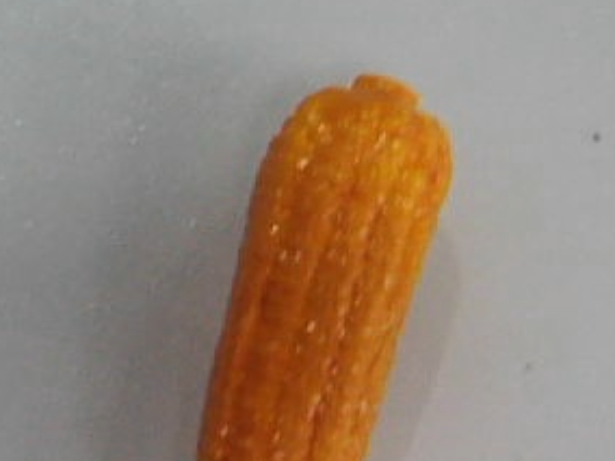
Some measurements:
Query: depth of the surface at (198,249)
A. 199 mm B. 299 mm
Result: B
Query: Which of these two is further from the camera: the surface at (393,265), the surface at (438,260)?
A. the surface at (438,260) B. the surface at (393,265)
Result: A
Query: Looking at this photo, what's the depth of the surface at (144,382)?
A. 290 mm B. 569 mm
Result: A
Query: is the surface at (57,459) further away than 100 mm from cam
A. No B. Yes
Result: B
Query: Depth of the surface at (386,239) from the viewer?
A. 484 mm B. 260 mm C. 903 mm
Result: B
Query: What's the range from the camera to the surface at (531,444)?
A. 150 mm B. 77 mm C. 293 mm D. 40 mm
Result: C
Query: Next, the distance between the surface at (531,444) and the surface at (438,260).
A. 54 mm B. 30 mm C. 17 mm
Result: A
